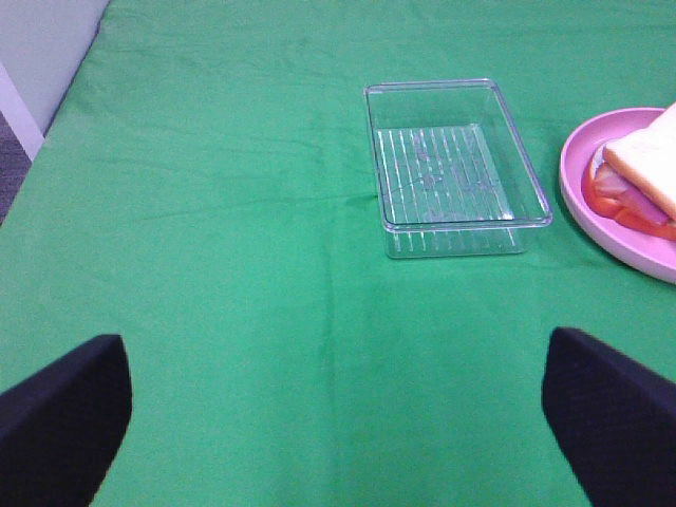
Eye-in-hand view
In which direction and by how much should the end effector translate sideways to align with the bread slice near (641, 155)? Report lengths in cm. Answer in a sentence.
The sideways correction needed to align the end effector with the bread slice near (641, 155) is 26.0 cm to the right.
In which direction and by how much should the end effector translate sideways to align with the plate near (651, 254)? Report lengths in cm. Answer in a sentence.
The sideways correction needed to align the end effector with the plate near (651, 254) is 26.7 cm to the right.
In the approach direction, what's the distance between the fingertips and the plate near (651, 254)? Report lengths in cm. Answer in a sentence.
In the gripper's forward direction, the gap from the tips to the plate near (651, 254) measures 29.8 cm.
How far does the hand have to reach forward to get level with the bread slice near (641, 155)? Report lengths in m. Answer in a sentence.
The approach depth from the fingertips to the bread slice near (641, 155) is about 0.327 m.
